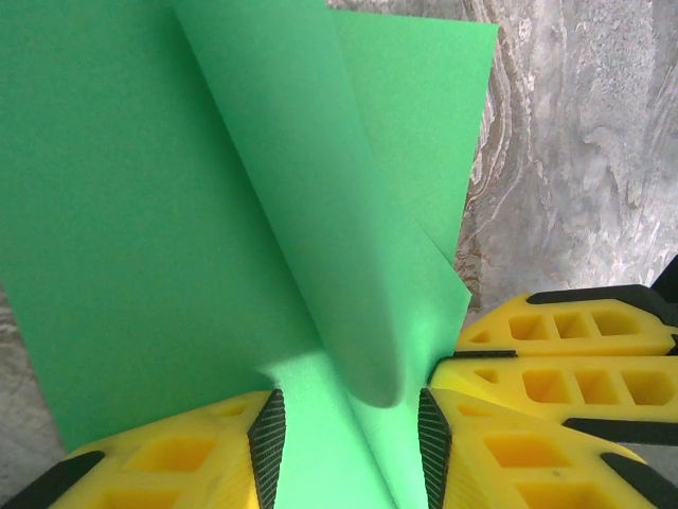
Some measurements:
- How much lateral travel brings the tool tip in line with the green sheet at pixel x=146, y=276? In mm, please. Roughly is fine.
- From here, 32 millimeters to the left.
- How much do I need to move up or down, in my own frame, to center the gripper on the green sheet at pixel x=146, y=276? In mm, please. Roughly is fine.
- Offset is 41 millimeters up.
